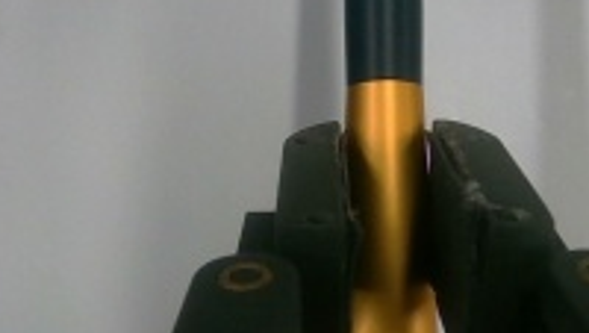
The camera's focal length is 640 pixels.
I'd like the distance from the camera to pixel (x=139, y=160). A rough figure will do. I'd estimate 0.19 m.
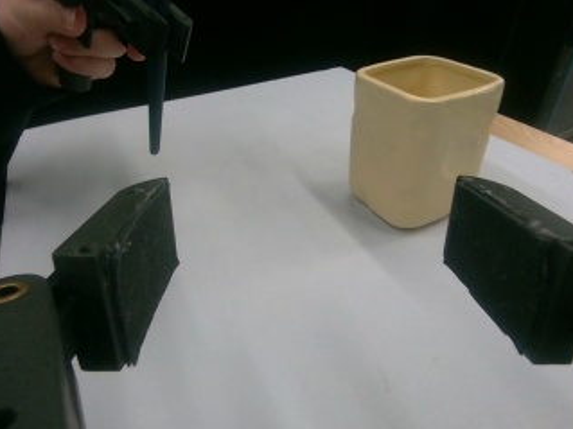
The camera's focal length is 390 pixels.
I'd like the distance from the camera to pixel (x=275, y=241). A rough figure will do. I'd estimate 0.31 m.
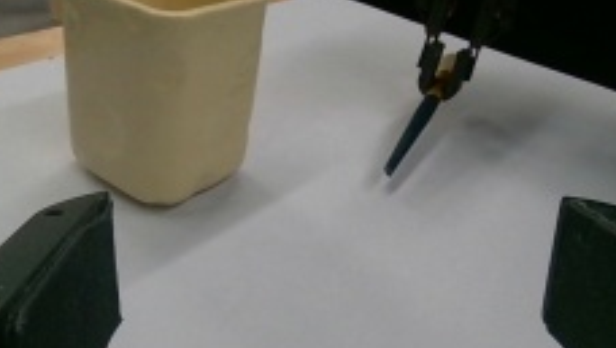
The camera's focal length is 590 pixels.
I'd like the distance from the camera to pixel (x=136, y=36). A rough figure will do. I'd estimate 0.27 m.
